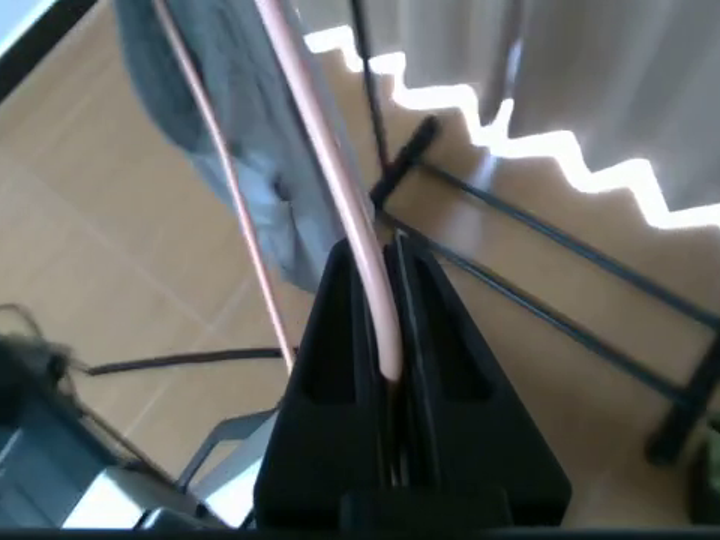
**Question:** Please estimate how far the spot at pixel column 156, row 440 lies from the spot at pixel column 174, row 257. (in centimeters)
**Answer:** Approximately 42.1 cm.

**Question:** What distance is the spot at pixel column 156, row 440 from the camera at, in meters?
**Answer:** Maybe 1.051 m.

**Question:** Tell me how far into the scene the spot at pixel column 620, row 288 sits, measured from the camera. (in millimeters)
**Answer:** That's 962 mm.

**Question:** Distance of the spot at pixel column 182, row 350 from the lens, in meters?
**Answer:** Estimated at 1.096 m.

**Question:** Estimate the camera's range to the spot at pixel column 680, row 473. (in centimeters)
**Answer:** 85.1 cm or so.

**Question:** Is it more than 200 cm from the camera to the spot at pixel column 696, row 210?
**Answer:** No

